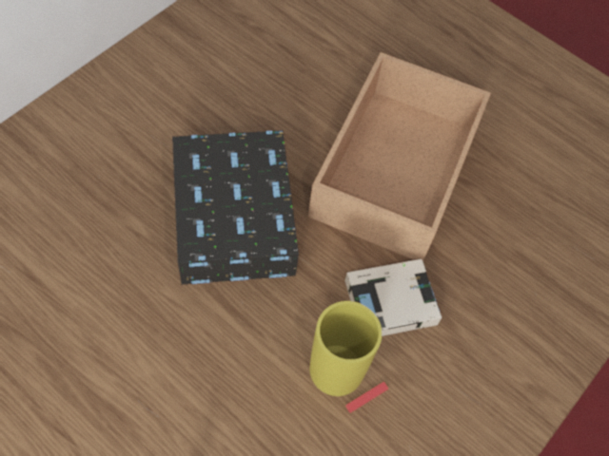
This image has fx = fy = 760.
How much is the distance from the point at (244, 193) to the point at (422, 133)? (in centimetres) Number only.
33.3
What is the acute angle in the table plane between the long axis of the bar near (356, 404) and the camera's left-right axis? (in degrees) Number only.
32
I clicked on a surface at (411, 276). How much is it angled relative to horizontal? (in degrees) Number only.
0
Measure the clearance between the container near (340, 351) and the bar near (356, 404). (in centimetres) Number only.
1.1
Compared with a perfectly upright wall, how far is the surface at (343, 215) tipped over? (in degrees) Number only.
0
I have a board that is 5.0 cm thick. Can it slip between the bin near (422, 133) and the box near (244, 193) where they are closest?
no
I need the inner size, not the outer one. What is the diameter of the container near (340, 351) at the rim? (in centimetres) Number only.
7.0
